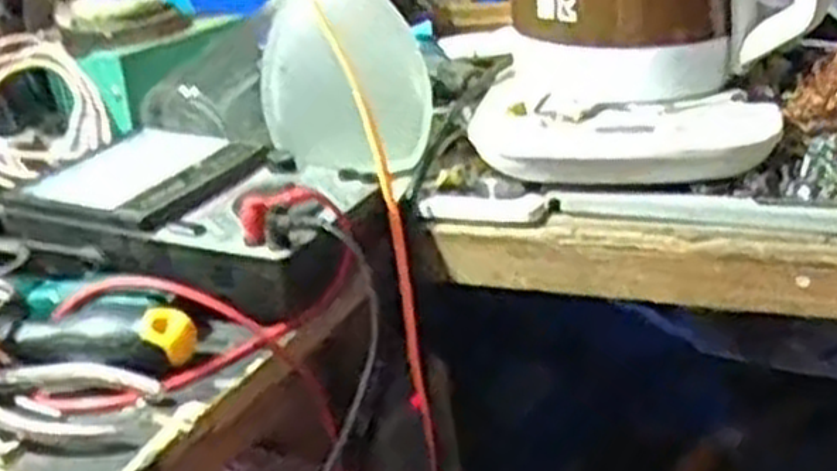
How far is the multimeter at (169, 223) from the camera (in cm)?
57.4
